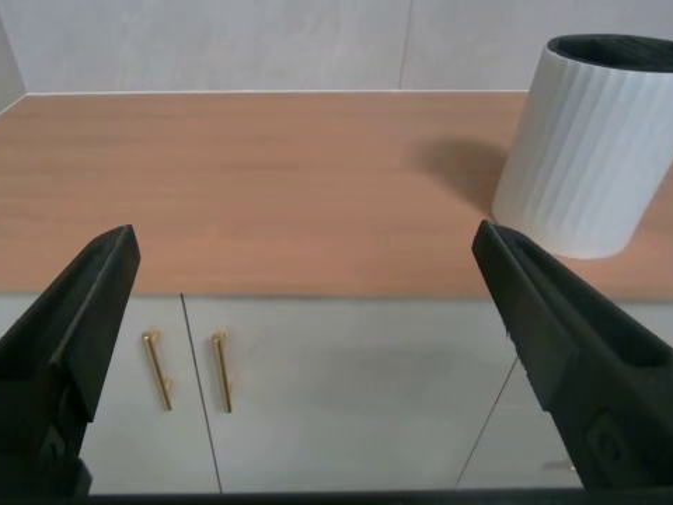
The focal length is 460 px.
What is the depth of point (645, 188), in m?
0.444
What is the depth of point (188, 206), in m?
0.596
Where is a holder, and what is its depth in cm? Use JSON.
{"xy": [599, 140], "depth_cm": 42.1}
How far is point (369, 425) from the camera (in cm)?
66.9
